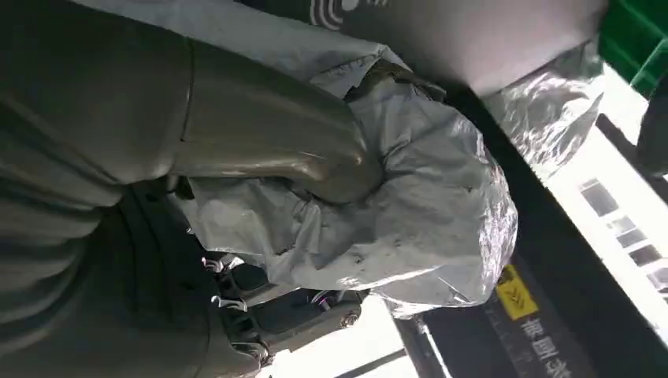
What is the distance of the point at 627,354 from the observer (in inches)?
9.62

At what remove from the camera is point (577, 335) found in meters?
0.257

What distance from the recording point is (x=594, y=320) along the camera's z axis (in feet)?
0.842

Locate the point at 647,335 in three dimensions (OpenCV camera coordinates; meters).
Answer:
(0.225, 0.104, 0.243)

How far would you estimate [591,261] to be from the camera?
0.878 feet

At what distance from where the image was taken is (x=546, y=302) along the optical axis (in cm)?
27.1

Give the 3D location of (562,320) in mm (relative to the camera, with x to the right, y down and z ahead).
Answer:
(177, 101, 264)

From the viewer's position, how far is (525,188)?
301 millimetres

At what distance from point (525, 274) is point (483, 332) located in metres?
0.060

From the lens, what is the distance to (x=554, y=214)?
287mm

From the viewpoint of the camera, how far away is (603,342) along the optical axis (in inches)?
9.87

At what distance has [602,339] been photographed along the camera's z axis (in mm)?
252

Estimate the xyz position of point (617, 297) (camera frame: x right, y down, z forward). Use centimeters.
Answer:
(21.4, 8.0, 25.5)
